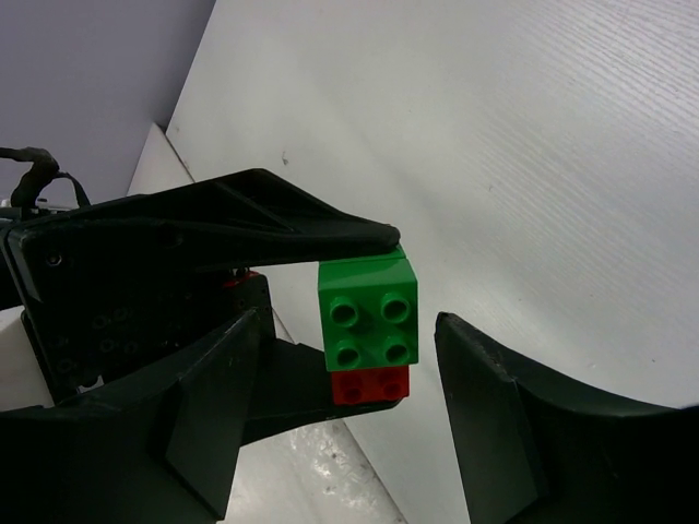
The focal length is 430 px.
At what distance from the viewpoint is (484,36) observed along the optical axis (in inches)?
13.16

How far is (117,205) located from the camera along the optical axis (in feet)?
0.481

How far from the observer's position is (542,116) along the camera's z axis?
0.304 meters

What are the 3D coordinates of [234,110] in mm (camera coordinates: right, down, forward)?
(-146, -196, 563)

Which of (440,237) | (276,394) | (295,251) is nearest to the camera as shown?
(295,251)

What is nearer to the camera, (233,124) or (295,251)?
(295,251)

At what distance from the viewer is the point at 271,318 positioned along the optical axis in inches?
8.95

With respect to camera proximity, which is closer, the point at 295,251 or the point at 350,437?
the point at 295,251

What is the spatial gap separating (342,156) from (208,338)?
343 millimetres

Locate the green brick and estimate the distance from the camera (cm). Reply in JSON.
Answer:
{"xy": [368, 311], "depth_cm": 13.5}

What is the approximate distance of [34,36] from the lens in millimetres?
560

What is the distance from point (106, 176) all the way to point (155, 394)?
31.23 inches

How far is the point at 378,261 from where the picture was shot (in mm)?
149

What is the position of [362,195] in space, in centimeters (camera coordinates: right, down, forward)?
(1.6, -6.2, 41.6)

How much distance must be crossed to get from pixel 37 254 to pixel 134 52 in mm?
635

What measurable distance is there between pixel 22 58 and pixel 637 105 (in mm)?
706

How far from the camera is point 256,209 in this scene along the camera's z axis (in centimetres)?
16.9

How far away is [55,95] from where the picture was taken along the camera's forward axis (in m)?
0.619
